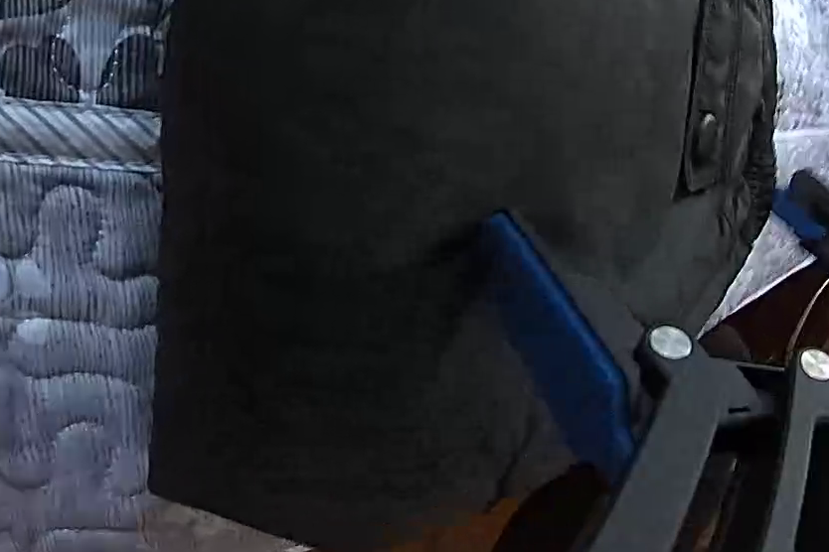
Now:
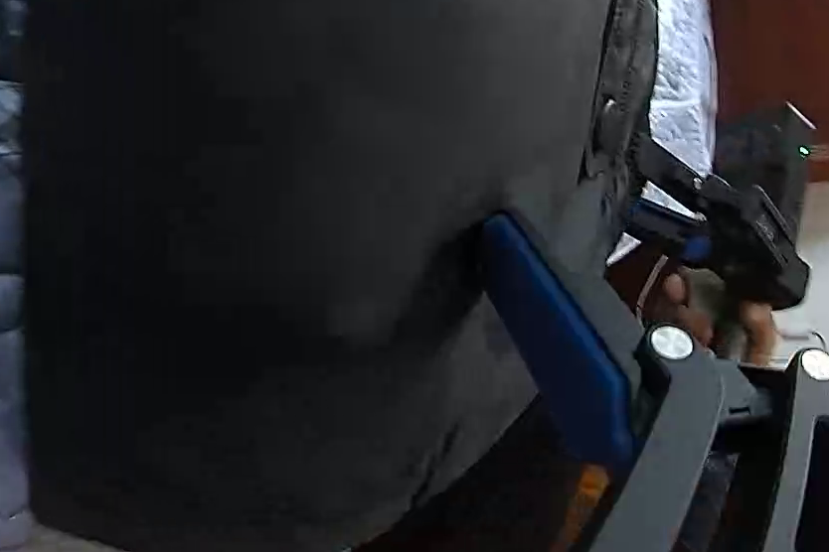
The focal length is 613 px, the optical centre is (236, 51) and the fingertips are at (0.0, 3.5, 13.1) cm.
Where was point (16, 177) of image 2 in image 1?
[159, 191]
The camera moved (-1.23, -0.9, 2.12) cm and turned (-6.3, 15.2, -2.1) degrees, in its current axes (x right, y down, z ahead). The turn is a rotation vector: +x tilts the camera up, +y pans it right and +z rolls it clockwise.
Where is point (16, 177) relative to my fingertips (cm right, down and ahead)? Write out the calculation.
In image 1: (159, 191)
Lens distortion: small
Without the rotation = (159, 191) rotated by (6.3, -15.2, 2.1) degrees = (-17, 123)
Parallax in y = 123 − 177 = -54 px
Pixels from centre = 123 − 51 = 72 px
Depth = (focal length × move down − pixels from centre × move ahead) / parallax = (613 × (-0.9) − 72 × 2.12) / (-54) = (-551.7 − 152.64) / (-54) = -704.34 / (-54) = 13.0 cm
Right of the camera ≈ -5.0 cm
Down from the camera ≈ 2.9 cm
From the fingertips = (right, down, depth) − fingertips = (-5.0, 2.9, 13.0) − (0.0, 3.5, 13.1) = (-5.0, -0.6, -0.1) cm
Between the fingers? maybe
